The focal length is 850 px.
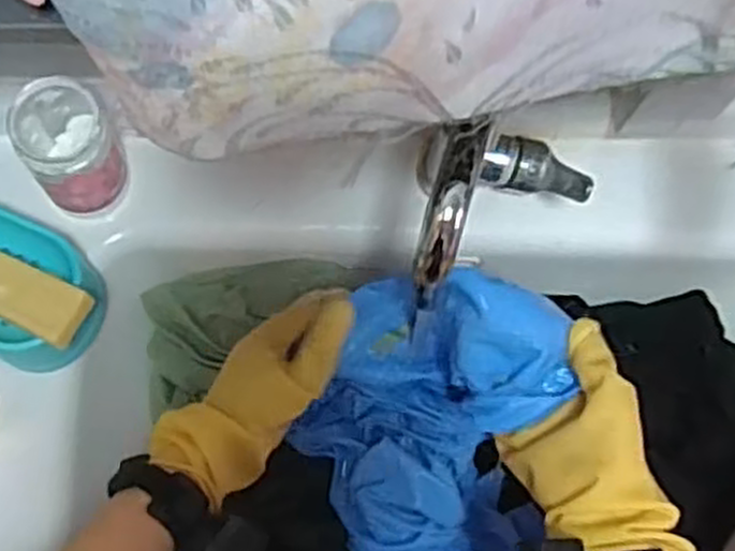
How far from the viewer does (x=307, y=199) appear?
0.753 meters

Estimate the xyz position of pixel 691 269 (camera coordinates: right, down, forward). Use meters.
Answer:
(0.282, 0.001, 0.815)

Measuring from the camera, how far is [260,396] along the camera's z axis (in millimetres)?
560

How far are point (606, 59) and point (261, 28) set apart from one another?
0.156m

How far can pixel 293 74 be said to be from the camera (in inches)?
12.40

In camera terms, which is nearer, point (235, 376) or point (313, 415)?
point (235, 376)

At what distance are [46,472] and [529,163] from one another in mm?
467

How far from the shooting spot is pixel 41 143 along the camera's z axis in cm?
70.5

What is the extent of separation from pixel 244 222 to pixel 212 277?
0.060 meters

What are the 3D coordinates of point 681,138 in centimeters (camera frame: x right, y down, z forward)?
(24.1, -10.1, 73.8)

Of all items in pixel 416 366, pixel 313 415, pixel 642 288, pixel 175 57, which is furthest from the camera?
pixel 642 288

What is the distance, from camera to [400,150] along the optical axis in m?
0.715

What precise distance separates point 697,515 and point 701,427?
7.6 cm

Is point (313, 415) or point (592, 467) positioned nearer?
point (592, 467)

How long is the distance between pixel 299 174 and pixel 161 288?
168 millimetres

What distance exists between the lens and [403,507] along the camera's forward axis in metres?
0.676

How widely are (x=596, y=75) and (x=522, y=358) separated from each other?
0.795ft

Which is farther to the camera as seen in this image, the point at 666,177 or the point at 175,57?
the point at 666,177

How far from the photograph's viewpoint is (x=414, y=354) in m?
0.652

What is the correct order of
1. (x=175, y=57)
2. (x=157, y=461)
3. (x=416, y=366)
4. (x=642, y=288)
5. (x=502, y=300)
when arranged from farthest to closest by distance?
(x=642, y=288) > (x=416, y=366) > (x=502, y=300) > (x=157, y=461) > (x=175, y=57)

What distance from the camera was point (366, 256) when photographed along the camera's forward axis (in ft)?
2.498

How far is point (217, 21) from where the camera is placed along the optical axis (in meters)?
0.282

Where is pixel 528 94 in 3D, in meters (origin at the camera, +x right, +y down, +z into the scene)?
(0.063, -0.071, 0.379)
